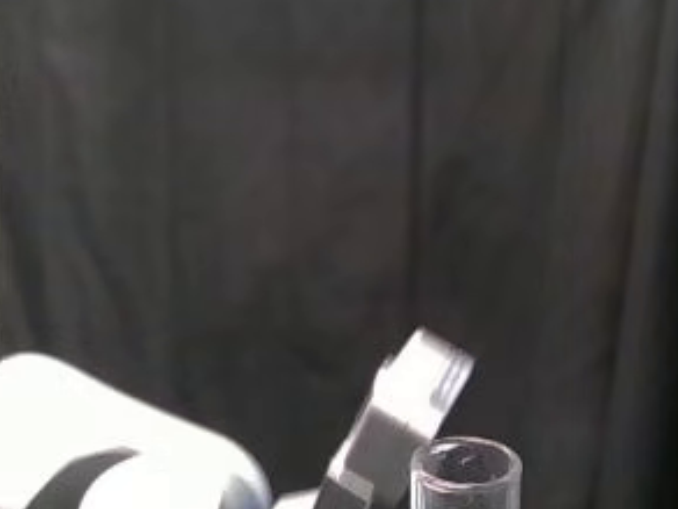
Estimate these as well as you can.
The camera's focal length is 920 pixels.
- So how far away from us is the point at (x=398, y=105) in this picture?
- about 47.9in
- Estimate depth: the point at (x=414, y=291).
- about 48.7in
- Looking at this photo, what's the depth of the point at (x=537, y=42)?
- about 45.1in
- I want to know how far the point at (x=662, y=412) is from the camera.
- about 37.8in
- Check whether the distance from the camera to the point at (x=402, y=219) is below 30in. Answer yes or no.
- no
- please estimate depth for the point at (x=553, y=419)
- about 43.7in
